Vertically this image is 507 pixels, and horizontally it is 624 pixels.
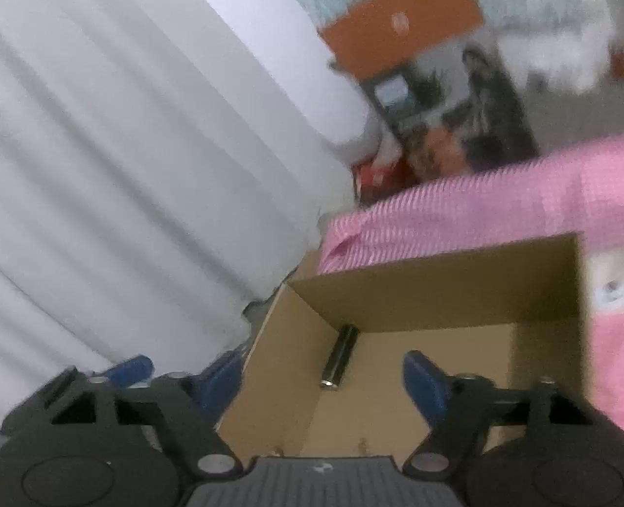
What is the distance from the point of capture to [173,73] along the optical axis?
46.59 inches

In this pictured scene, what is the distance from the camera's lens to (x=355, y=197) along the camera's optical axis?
151.3 centimetres

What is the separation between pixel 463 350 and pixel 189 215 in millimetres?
1090

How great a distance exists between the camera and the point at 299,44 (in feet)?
4.46

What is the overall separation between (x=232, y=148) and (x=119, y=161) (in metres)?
0.45

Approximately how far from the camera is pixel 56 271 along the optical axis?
885 mm

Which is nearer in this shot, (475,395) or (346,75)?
(475,395)

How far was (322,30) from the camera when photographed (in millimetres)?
866

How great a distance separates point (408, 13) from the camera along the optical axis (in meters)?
0.78

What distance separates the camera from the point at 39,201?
0.86 meters

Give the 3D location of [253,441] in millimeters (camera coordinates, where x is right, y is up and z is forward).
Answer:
(-61, -189, 332)

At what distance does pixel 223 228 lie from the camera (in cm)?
132.0

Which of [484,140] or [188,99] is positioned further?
[188,99]

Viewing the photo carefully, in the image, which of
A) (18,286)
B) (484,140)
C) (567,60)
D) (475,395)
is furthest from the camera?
(567,60)

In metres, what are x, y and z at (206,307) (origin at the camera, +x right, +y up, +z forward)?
(-0.383, -0.193, 1.275)

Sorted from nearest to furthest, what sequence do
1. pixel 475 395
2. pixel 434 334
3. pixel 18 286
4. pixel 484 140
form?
pixel 475 395 → pixel 434 334 → pixel 18 286 → pixel 484 140

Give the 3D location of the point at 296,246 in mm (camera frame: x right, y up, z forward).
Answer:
(-65, 28, 1524)

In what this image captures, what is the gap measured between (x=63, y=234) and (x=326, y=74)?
120.9cm

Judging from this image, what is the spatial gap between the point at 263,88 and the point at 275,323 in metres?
1.12

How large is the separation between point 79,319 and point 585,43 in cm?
211.8

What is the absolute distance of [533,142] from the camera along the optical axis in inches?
36.78

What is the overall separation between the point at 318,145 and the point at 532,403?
4.614 feet

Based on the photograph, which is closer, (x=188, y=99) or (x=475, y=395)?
(x=475, y=395)
